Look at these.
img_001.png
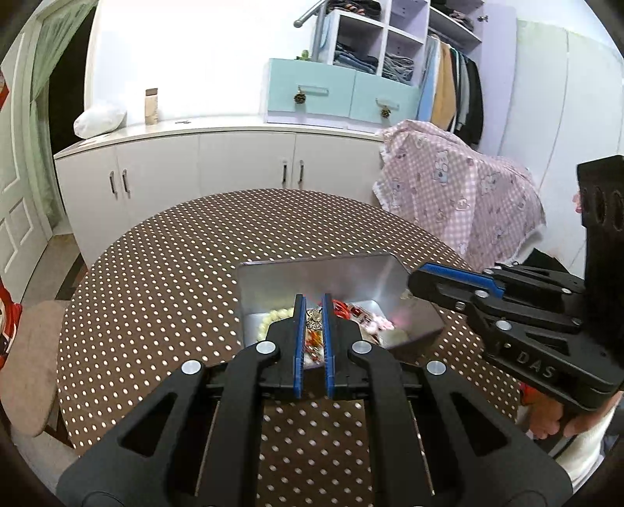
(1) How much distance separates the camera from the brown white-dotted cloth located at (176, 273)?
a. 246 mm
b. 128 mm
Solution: a
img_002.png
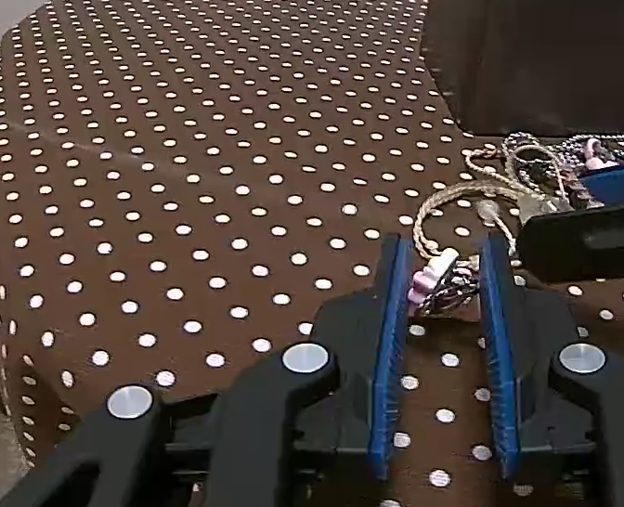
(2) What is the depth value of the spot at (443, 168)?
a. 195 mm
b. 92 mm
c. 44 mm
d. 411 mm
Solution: a
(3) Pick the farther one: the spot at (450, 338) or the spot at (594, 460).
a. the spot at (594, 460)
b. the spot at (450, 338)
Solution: b
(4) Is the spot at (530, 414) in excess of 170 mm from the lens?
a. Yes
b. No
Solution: b
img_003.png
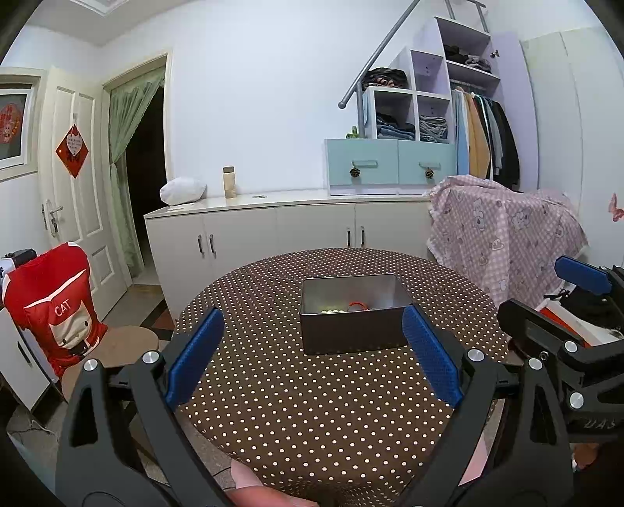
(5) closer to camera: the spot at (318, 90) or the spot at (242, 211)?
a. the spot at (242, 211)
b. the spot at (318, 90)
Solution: a
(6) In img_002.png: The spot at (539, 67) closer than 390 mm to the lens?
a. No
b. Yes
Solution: b
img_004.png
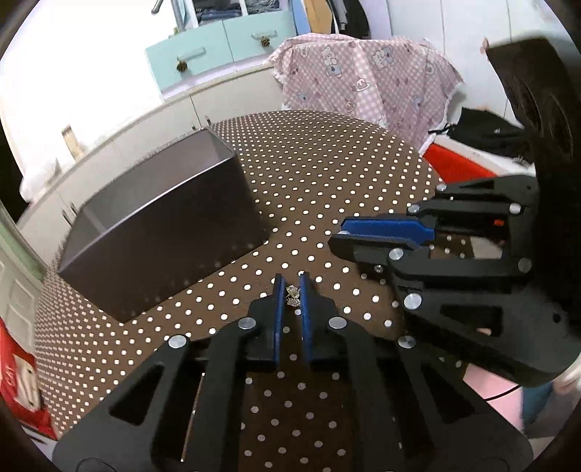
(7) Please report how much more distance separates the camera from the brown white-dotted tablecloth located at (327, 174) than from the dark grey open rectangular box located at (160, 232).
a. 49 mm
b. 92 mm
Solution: b
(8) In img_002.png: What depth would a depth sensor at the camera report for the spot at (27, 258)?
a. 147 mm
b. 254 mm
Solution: a
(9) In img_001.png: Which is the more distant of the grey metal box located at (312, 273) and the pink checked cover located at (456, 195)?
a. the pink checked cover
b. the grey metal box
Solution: a
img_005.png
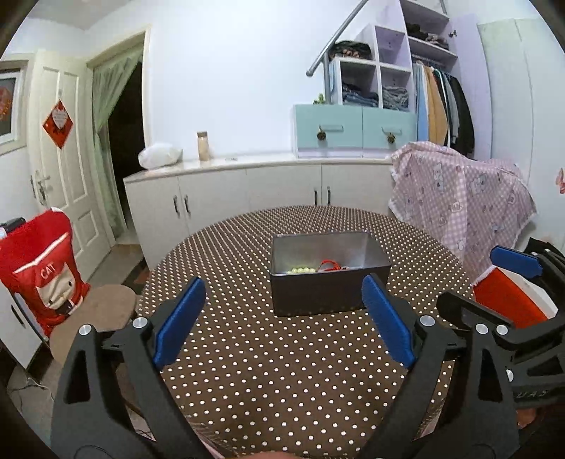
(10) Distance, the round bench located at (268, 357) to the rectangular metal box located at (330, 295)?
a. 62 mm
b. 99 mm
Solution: b
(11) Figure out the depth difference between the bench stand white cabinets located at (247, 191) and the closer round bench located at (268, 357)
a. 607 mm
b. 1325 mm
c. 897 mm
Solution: c
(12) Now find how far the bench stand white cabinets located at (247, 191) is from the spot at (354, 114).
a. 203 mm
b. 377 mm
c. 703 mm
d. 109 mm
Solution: c
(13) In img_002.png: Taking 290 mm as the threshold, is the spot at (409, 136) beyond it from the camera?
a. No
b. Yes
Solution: a
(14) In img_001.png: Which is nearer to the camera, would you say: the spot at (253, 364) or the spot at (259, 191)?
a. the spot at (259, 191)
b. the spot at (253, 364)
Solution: b
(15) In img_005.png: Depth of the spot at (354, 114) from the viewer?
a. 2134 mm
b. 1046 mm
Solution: b
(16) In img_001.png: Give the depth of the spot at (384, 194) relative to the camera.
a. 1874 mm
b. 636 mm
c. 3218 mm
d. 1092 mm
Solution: d
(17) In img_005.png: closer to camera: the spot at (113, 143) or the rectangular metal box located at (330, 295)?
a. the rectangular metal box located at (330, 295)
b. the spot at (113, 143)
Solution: a
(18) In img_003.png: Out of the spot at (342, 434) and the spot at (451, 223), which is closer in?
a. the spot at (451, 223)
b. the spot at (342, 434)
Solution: b
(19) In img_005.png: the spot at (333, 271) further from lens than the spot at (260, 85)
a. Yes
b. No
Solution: b
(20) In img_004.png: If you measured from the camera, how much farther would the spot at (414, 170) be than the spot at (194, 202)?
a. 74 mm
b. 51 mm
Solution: a
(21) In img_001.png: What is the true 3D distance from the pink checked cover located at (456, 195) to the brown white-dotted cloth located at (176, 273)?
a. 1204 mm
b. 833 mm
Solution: b
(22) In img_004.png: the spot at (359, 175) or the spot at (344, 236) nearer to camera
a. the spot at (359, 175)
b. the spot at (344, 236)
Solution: b
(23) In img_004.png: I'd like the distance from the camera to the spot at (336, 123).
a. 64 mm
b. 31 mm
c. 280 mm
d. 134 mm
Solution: c
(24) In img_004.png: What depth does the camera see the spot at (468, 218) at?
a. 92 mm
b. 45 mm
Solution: a
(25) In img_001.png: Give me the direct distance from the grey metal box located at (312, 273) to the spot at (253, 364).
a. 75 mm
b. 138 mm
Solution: b
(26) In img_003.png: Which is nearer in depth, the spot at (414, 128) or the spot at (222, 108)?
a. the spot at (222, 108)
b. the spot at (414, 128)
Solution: b
